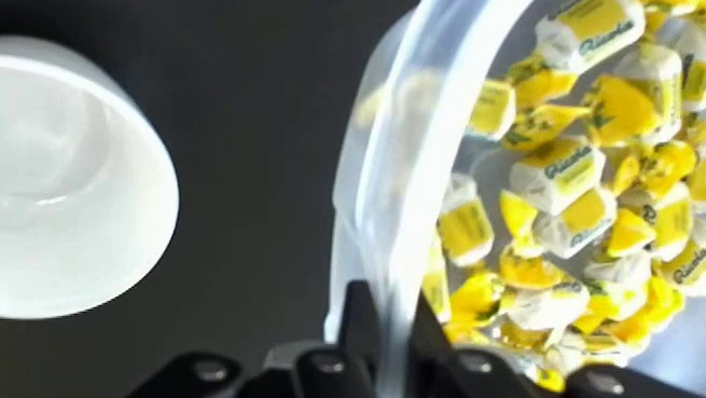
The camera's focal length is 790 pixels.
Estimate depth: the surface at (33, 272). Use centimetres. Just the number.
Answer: 44.8
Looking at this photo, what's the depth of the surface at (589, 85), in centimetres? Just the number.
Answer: 22.7
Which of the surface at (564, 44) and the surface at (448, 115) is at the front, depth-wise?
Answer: surface at (448, 115)
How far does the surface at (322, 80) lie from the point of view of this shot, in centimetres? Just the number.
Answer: 47.2
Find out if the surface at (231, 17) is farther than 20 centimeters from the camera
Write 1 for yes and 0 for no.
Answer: 1
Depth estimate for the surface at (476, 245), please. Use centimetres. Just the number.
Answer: 21.7
